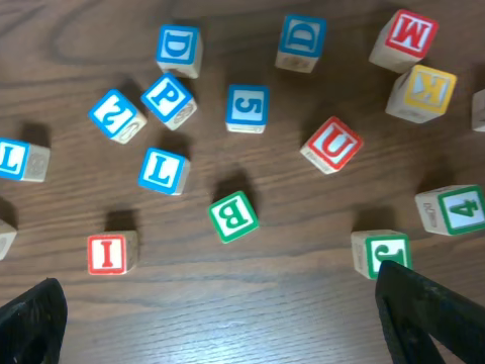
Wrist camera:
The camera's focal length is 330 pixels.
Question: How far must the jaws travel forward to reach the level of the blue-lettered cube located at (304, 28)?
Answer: Close to 8 inches.

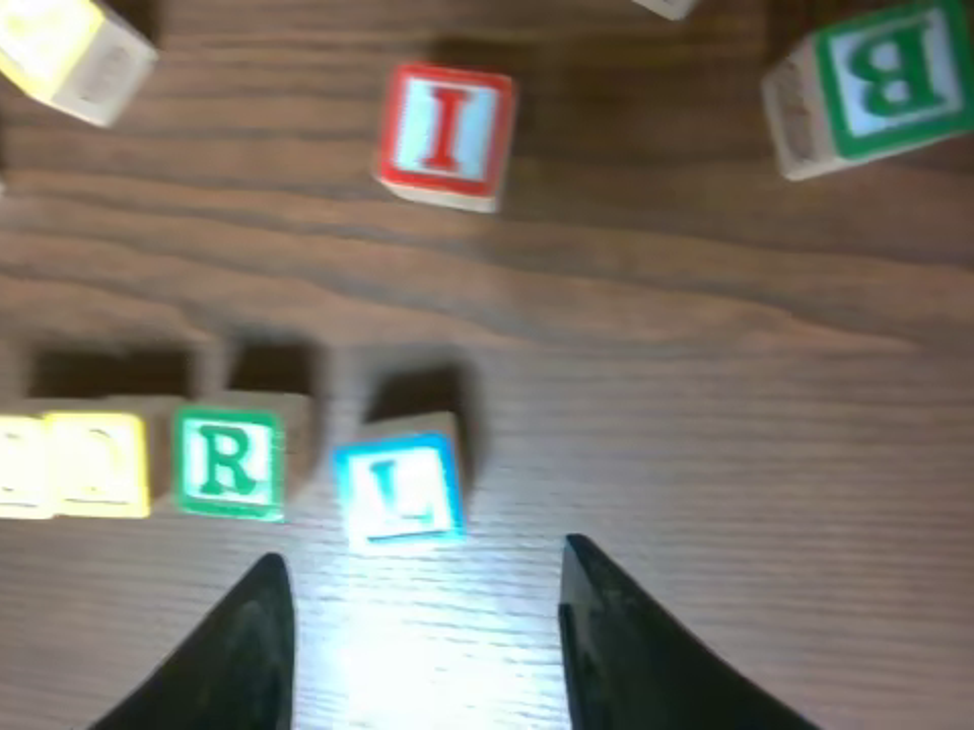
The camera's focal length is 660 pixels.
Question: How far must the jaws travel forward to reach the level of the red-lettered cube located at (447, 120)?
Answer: Close to 4 inches.

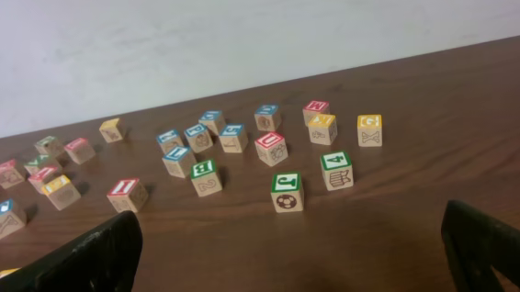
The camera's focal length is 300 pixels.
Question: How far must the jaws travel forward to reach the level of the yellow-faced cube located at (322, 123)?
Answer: Close to 12 inches.

